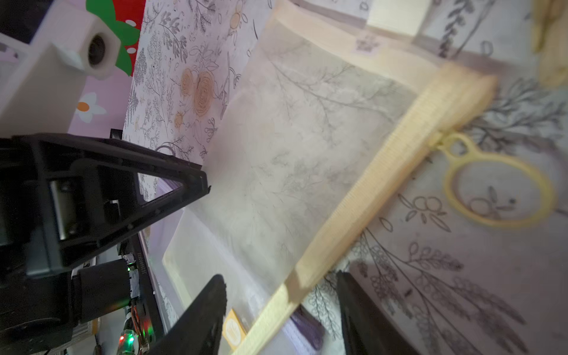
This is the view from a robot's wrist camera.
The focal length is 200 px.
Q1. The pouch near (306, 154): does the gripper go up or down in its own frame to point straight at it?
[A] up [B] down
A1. A

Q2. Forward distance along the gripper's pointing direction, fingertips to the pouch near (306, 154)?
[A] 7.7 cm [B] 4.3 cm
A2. B

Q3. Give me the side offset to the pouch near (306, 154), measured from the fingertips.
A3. 1.4 cm to the right.

